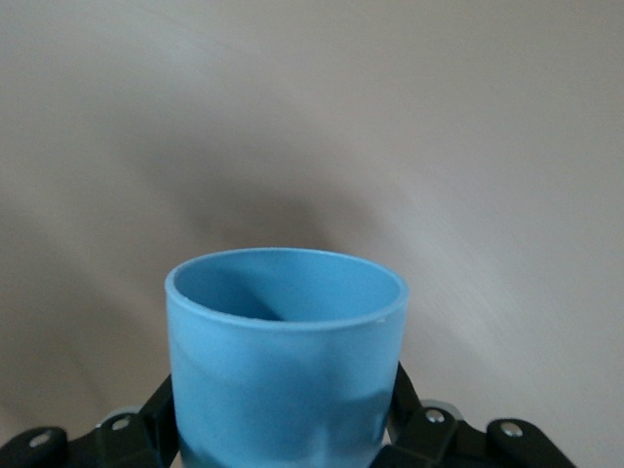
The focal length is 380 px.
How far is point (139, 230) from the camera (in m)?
0.231
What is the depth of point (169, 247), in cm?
23.0
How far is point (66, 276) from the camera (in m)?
0.237
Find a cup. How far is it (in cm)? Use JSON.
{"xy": [287, 335], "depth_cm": 8.9}
